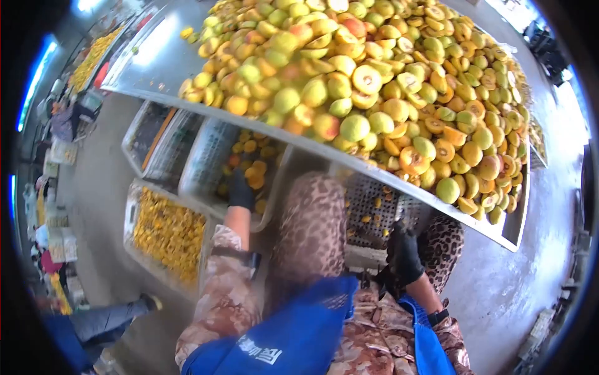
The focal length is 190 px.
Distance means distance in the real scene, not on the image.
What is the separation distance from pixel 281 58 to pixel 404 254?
0.528 metres

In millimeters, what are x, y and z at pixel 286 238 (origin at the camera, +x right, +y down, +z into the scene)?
(-39, 105, 396)

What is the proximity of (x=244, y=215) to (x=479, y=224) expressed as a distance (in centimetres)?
61.5

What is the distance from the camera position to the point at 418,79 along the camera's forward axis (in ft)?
1.148

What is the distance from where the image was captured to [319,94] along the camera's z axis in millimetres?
368

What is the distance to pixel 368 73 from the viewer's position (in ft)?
1.120

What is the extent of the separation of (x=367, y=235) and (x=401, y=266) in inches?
15.31

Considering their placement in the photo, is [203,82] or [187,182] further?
[187,182]

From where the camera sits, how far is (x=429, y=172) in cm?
36.0

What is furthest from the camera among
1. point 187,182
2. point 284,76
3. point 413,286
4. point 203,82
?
point 187,182

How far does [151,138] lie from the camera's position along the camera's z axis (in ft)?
2.184

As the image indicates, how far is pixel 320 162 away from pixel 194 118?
2.049 feet

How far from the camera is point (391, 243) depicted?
436 mm

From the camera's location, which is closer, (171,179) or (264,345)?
(264,345)

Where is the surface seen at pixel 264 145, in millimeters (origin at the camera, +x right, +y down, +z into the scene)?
(-184, -197, 839)

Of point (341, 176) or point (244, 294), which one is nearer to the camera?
point (244, 294)

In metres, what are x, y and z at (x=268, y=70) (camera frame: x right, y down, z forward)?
(-0.087, -0.279, 0.384)

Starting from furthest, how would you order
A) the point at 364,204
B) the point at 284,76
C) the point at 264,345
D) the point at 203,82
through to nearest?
the point at 364,204 > the point at 203,82 > the point at 284,76 > the point at 264,345

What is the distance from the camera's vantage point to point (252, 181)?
544mm

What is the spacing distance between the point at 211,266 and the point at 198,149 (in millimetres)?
458

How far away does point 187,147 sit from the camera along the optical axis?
0.862 meters

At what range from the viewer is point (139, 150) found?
0.620 metres

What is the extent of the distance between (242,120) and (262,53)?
0.568 feet
